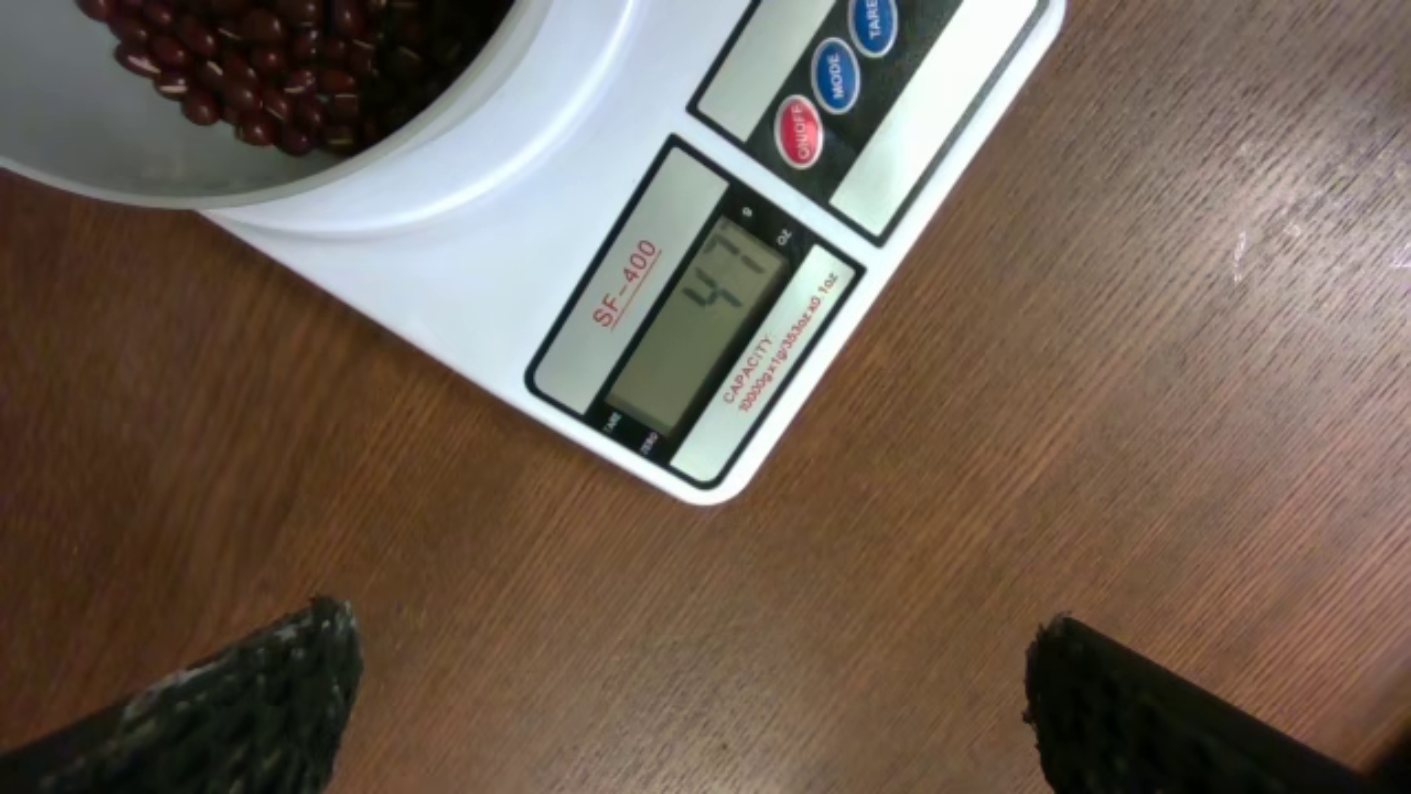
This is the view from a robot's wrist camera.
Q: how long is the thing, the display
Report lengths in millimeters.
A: 51 mm
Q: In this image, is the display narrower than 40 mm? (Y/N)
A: Y
